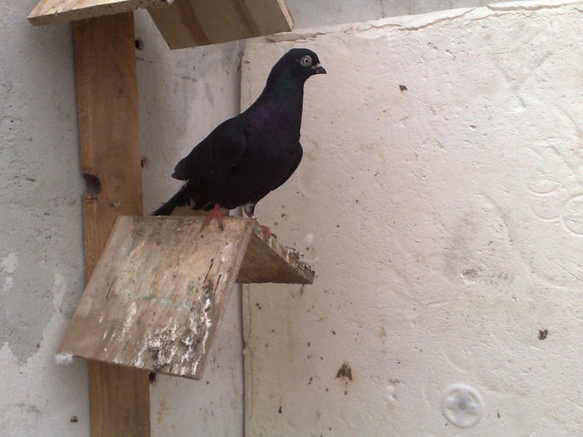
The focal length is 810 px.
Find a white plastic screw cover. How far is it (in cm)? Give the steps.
Position in the image: (462, 405)
Edge pixels: (449, 386), (476, 424)
Span in the image = sqrt((476 - 449)^2 + (424 - 386)^2) = 47 px
Actual span: about 6.3 cm
Distance = focal length * actual span / span in the image = 810 * 6.3 / 47 = 108.6 cm
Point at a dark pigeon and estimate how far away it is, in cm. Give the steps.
Position in the image: (248, 146)
Edge pixels: (168, 215), (318, 60)
Span in the image = sqrt((318 - 168)^2 + (215 - 60)^2) = 216 px
Actual span: about 27.3 cm
Distance = focal length * actual span / span in the image = 810 * 27.3 / 216 = 102.4 cm
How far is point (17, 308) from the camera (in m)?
0.897
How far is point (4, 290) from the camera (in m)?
0.884
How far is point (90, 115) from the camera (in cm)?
96.6
